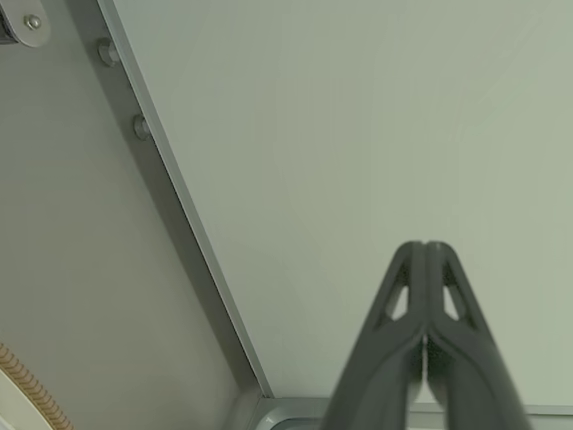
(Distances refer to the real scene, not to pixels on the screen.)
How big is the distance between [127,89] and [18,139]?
0.197 metres

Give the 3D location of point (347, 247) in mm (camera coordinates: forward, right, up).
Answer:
(723, 91, -47)

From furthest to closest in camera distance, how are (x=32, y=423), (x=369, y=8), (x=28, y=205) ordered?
(x=28, y=205), (x=369, y=8), (x=32, y=423)

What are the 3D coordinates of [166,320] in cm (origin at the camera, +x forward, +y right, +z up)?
(82.5, -18.2, -16.6)

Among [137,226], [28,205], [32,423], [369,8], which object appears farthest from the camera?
[137,226]

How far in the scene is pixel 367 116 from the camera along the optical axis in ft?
1.990

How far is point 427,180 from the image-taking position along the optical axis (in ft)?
2.047

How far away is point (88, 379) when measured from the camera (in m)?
0.680

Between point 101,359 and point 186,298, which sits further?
point 186,298

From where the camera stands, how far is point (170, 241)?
2.773 ft

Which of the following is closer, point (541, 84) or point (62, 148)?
point (541, 84)

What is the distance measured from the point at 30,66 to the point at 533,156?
0.604 metres

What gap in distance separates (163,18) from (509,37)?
0.409 meters

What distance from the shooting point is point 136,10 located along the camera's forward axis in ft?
2.103

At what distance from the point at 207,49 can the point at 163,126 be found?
135 mm

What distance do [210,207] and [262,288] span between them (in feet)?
0.519

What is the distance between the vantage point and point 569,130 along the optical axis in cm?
52.0

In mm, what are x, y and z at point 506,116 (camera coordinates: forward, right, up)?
(543, 261, 121)

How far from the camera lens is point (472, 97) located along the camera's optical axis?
21.51 inches

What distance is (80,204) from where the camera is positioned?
691 millimetres

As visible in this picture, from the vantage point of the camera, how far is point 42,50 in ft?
2.140

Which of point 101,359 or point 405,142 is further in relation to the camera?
point 101,359

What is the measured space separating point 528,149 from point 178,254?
1.897 ft
